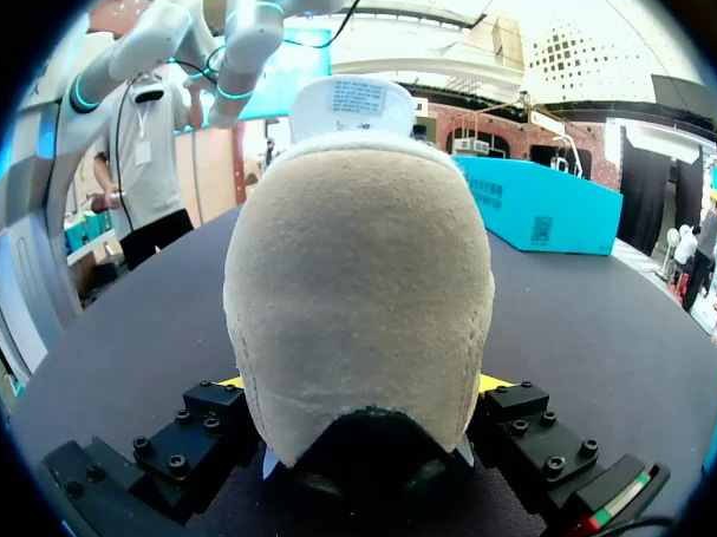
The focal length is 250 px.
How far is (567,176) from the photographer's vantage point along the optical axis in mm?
272

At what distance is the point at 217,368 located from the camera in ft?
0.459

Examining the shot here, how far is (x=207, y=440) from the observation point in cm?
5.0

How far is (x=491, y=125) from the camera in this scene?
16.562 feet

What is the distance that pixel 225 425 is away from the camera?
2.34 inches

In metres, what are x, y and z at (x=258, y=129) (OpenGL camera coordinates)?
(-1.986, 2.761, -4.073)

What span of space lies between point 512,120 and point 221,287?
7.309 metres

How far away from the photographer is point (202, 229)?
19.45 inches

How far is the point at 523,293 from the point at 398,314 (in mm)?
236

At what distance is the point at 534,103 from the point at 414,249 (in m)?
7.286

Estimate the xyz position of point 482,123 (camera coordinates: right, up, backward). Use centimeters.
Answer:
(317.5, 385.0, -511.1)

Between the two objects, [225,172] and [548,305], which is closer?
[548,305]

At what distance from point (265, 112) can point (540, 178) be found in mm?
1408

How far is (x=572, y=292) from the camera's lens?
21.5 centimetres

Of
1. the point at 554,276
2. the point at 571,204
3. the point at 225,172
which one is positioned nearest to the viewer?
the point at 554,276

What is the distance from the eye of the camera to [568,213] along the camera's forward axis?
0.977 feet

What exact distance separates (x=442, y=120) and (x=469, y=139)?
138.2 cm

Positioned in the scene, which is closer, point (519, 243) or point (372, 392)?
point (372, 392)

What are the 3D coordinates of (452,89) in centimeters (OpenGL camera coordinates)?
(241.0, 477.2, -495.1)

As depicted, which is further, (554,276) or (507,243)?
(507,243)

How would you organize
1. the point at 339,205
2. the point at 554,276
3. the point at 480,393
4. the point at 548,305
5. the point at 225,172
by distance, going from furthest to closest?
1. the point at 225,172
2. the point at 554,276
3. the point at 548,305
4. the point at 480,393
5. the point at 339,205

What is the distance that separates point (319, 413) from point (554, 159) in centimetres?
602.6

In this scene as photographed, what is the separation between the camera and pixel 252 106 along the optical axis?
1.118 meters
